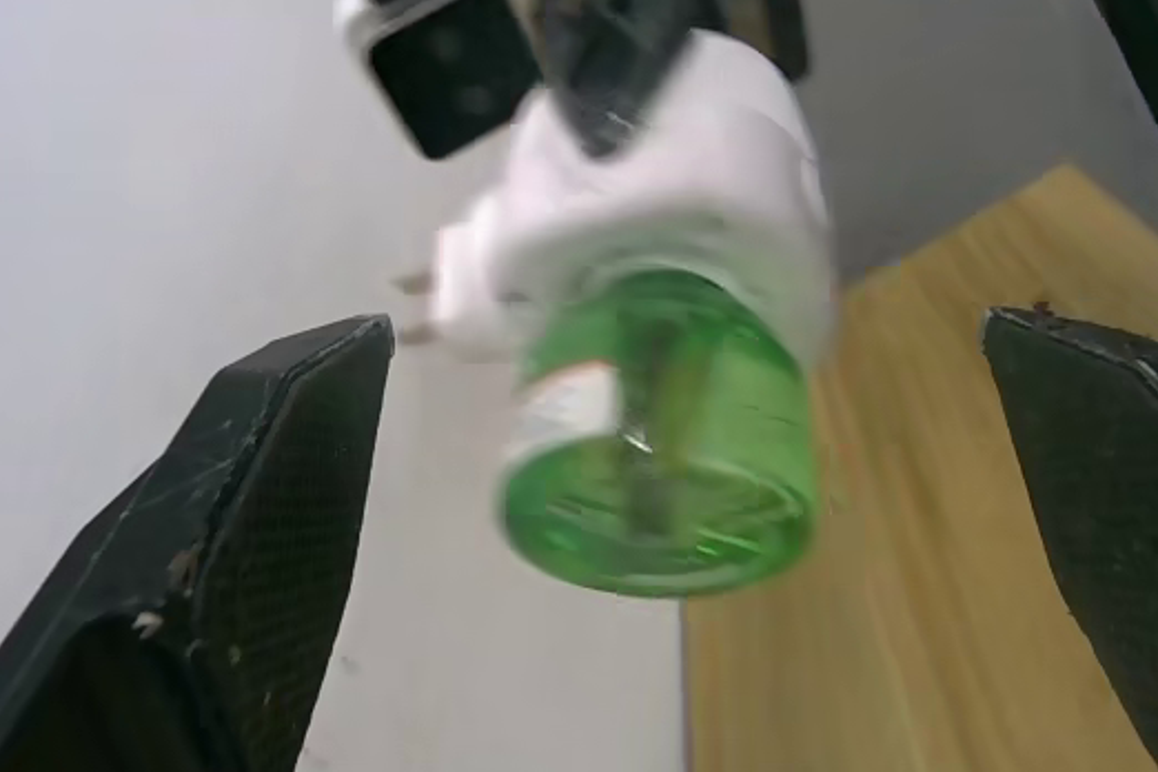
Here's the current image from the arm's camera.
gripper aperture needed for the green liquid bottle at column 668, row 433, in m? 0.039m
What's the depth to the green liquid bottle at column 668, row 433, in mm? 108mm
